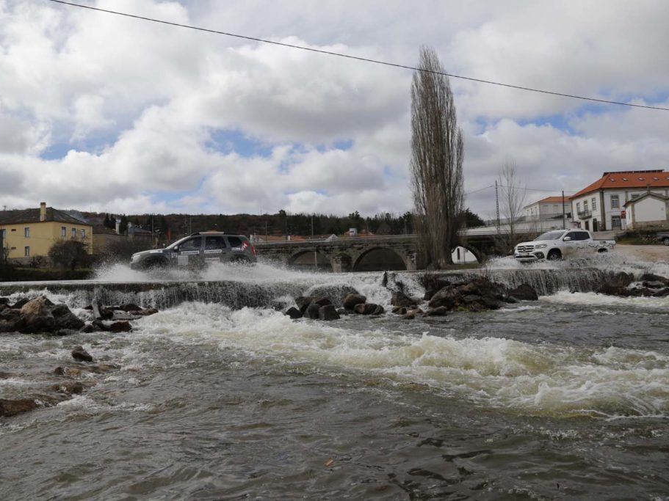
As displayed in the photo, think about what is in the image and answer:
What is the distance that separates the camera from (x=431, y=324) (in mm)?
12333

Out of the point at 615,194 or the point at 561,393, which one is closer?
the point at 561,393

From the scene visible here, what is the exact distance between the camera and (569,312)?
1404 centimetres

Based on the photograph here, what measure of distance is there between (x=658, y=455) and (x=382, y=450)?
203 cm

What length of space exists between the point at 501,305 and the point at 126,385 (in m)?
13.1

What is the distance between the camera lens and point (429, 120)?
3110 cm

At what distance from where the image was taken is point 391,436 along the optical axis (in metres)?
4.16

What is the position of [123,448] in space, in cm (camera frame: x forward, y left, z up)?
(394, 171, -161)

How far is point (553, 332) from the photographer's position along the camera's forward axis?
1011 centimetres

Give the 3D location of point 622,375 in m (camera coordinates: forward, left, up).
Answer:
(5.86, -3.44, -1.50)

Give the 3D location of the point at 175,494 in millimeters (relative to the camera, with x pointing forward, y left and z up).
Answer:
(3121, 1020, -1573)

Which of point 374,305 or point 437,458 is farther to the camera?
point 374,305

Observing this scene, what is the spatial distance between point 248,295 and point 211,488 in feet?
45.0

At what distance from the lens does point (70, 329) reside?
11491mm

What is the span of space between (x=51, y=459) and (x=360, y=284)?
15.4 meters

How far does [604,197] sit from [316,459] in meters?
70.9

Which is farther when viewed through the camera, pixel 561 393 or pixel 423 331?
pixel 423 331

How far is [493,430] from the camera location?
4223 millimetres

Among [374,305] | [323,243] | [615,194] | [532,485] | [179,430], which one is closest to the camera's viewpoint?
[532,485]

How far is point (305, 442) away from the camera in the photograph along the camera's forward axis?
4.04 m

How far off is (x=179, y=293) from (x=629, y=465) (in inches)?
572

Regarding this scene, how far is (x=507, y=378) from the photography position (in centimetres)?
601

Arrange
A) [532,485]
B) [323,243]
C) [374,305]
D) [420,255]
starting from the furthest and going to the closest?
[323,243]
[420,255]
[374,305]
[532,485]
